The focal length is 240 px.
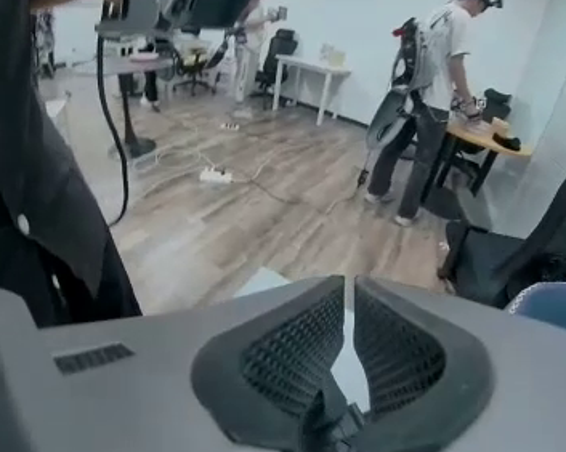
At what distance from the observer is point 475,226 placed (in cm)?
63.6

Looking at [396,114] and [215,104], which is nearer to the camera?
[396,114]

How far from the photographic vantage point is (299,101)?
343.7cm

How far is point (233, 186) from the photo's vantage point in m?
1.833

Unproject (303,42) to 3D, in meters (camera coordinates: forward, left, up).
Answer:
(2.843, -0.163, 2.577)

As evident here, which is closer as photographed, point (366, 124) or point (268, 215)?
point (268, 215)

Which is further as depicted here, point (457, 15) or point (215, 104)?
point (215, 104)

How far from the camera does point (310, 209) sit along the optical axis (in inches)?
67.55

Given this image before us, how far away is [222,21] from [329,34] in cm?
343.0

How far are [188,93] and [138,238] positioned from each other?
2.888 metres

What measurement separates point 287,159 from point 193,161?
0.822m

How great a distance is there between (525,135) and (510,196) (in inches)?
22.38

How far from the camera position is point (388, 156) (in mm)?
1529

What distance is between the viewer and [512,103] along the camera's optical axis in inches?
64.33

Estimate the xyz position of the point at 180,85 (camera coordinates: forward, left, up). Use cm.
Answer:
(360.5, 181.1, 216.7)

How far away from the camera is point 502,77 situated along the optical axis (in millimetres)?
1589

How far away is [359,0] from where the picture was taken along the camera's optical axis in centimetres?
210.2

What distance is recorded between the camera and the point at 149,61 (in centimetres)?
158.9

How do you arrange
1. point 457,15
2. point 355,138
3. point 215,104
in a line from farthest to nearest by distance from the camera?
point 215,104
point 355,138
point 457,15

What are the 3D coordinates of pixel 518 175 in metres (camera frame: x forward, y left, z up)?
(1.318, -1.838, 0.300)

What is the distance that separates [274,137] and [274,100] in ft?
3.038

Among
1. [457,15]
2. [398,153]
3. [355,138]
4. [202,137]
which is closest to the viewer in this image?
[457,15]

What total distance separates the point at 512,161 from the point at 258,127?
8.778 feet
